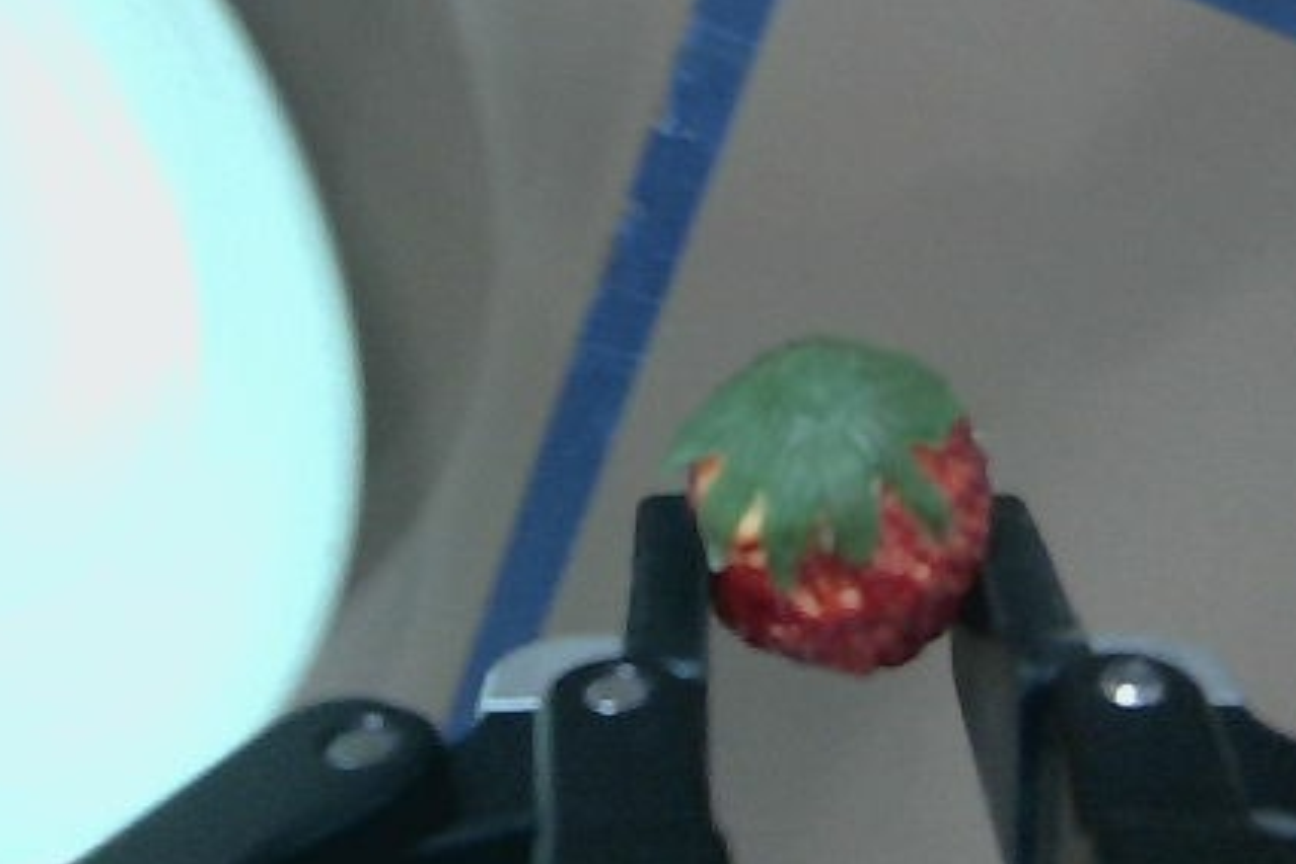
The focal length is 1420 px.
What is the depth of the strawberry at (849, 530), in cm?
13.4
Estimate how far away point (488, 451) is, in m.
0.210
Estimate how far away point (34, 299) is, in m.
0.197
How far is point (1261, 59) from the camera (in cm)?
17.9
